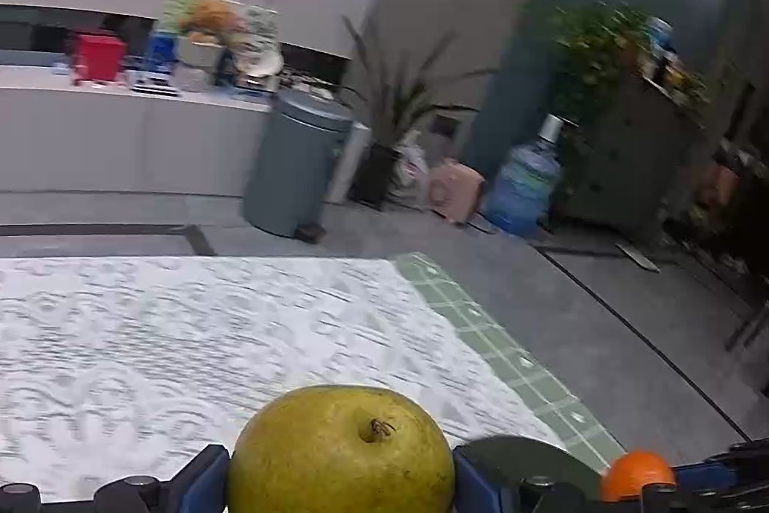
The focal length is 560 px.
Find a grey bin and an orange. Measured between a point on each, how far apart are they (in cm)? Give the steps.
Grey bin: pixel (306, 130), depth ≈ 147.4 cm
Orange: pixel (637, 470), depth ≈ 23.1 cm
Offset across the image ≈ 65.0 cm
Depth offset = 147.4 − 23.1 = 124.3 cm
Total distance = √(offset across the image² + depth offset²) = √(65.0² + 124.3²) = 140.3 cm
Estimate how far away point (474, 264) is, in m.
2.004
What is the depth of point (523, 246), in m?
2.369
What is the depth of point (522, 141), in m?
2.621
